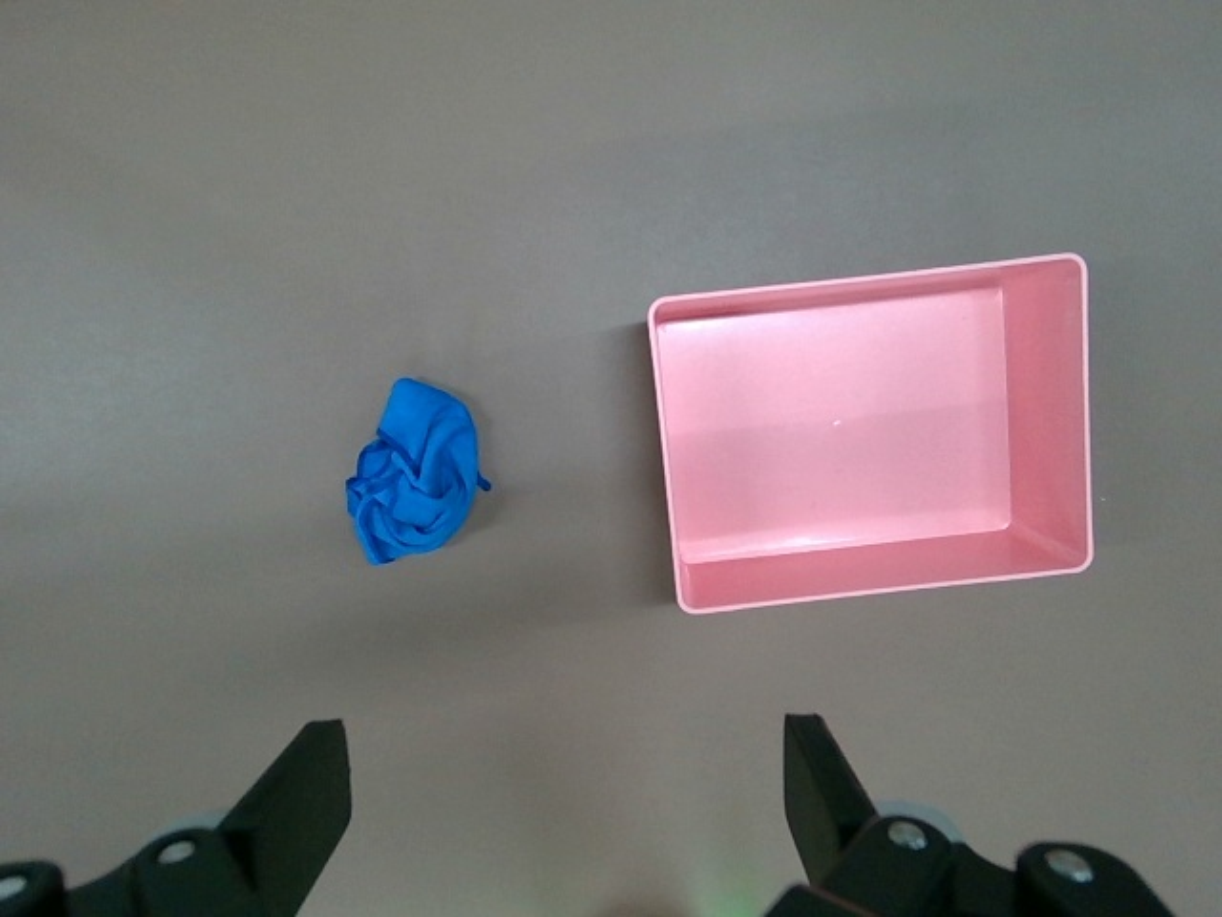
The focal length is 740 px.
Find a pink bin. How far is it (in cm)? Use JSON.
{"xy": [875, 434], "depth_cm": 64.2}
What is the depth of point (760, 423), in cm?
64.2
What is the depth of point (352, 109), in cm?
60.9
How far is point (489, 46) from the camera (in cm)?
60.0
